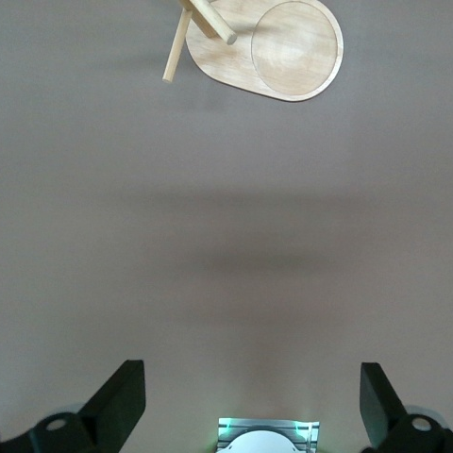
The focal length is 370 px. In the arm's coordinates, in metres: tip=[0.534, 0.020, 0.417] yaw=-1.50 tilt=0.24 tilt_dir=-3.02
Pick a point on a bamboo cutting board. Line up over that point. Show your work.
Bamboo cutting board: at (284, 57)
Spot straight below the gripper: (266, 182)
Gap right in the image ≈ 0.028 m
Gap up in the image ≈ 0.174 m
Image right, in the arm's axes = (cos(yaw), sin(yaw)) = (cos(-1.50), sin(-1.50)) = (0.071, -0.997)
Image up, in the arm's axes = (-sin(yaw), cos(yaw)) = (0.997, 0.071)
Move = gap right × image right + gap up × image up = 0.028 × (0.071, -0.997) + 0.174 × (0.997, 0.071) = (0.175, -0.016) m
New position = tip + move = (0.534, 0.020) + (0.175, -0.016) = (0.709, 0.004) m
Length of the move = √(0.175² + (-0.016)²) = 0.176 m
Lined up before moving (within 0.02 m)? 0.176 ≥ 0.02, so no
